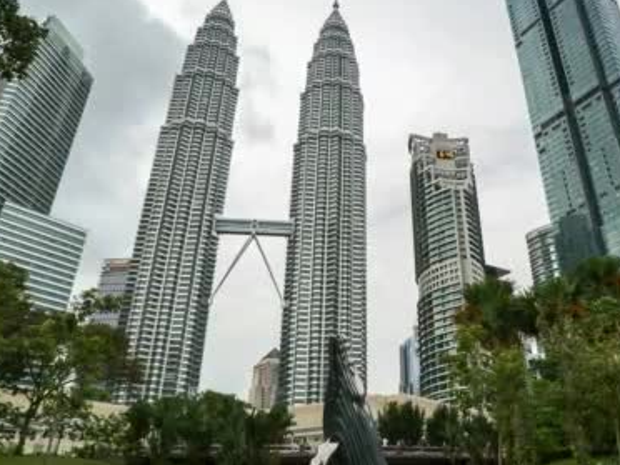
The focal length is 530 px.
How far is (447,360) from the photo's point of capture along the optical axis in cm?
3026

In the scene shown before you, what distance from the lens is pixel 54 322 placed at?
3474cm

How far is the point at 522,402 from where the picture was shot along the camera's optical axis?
26700 millimetres

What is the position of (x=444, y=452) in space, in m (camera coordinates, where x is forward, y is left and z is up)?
(44.85, -11.84, -19.35)

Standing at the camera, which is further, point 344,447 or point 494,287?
point 494,287

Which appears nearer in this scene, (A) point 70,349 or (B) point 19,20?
(B) point 19,20

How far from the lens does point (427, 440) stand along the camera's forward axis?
5317cm

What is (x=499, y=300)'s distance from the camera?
34.5m

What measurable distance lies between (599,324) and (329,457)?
19.6 metres

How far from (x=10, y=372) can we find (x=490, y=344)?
111ft

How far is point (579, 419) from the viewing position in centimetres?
2577

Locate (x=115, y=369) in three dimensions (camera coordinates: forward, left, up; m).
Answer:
(51.10, 17.57, -12.65)

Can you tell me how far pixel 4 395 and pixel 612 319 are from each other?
6416cm

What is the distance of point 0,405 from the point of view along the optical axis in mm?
39581

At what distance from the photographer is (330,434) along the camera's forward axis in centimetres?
1216

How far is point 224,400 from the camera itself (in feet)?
140

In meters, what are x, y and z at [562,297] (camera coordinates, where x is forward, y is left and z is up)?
(30.68, -15.49, -3.97)

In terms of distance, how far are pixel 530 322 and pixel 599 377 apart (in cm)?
1191

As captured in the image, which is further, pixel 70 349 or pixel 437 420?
pixel 437 420

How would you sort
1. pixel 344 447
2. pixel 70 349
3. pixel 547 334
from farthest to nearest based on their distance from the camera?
1. pixel 70 349
2. pixel 547 334
3. pixel 344 447

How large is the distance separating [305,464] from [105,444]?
17124mm

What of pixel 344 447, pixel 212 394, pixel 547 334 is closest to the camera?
pixel 344 447

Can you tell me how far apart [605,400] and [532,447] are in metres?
5.38
